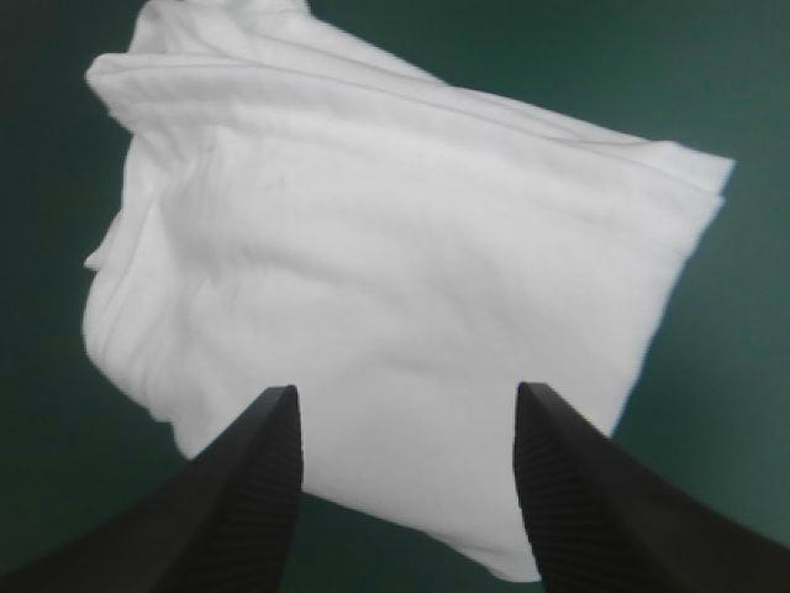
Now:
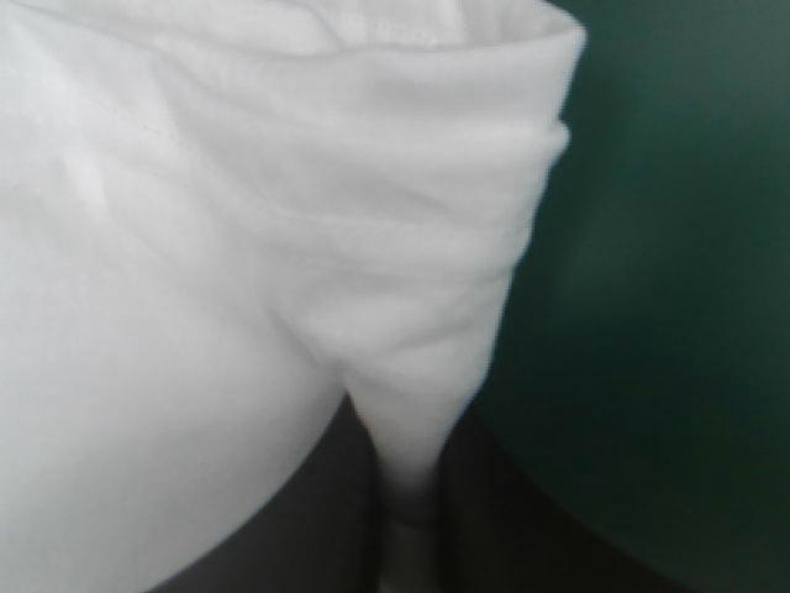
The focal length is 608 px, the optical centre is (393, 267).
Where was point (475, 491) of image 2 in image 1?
on the gripper
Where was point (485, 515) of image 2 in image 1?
on the gripper
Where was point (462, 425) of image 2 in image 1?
on the gripper
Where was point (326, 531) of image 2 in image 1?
on the gripper
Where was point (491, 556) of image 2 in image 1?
on the gripper
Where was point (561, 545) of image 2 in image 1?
on the gripper
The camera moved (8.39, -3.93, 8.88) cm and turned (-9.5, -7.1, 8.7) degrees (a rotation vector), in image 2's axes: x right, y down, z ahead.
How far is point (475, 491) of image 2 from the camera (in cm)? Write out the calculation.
Same point in image 1: it moves with the camera, so can't triangulate
Estimated depth ≈ 8.1 cm
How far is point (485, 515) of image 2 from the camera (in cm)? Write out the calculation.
Same point in image 1: it moves with the camera, so can't triangulate
Estimated depth ≈ 7.4 cm
